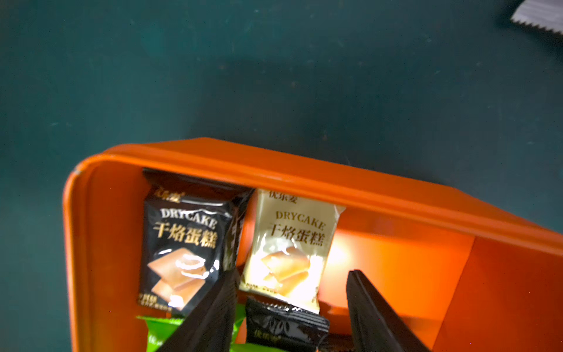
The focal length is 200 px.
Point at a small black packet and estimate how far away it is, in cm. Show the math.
Location: (283, 326)
Edge pixels: (246, 319), (328, 336)
Size in the image = √((328 - 246)² + (336 - 319)²) = 84 px
Physical size ≈ 5.0 cm
Distance from the camera = focal length · physical size / size in the image = 200 · 5.0 / 84 = 11.9 cm
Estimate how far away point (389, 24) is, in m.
0.104
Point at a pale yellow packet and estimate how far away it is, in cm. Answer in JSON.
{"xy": [291, 243], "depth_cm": 10.9}
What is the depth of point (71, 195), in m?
0.070
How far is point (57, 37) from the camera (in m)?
0.124
